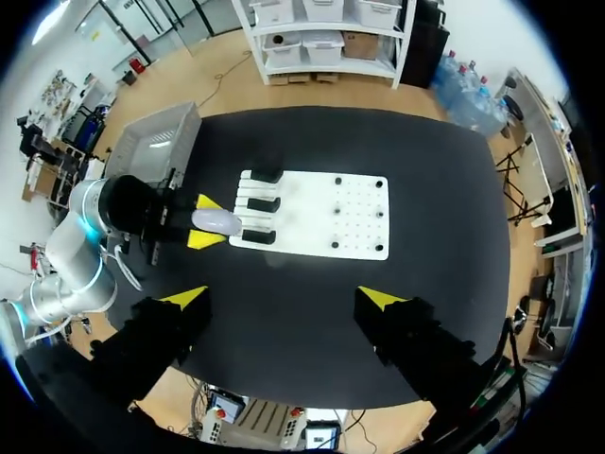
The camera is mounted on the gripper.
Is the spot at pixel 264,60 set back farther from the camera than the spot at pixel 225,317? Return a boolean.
True
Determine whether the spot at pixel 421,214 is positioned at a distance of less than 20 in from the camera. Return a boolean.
True
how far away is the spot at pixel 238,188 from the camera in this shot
About 15.5 in.
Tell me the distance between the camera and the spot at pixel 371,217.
About 13.4 in.
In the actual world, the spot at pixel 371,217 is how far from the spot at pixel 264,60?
About 70.7 in.
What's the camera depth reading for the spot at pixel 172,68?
About 77.2 in.
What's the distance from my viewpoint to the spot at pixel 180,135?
About 15.2 in.
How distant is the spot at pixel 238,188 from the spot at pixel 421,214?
About 14.5 in.
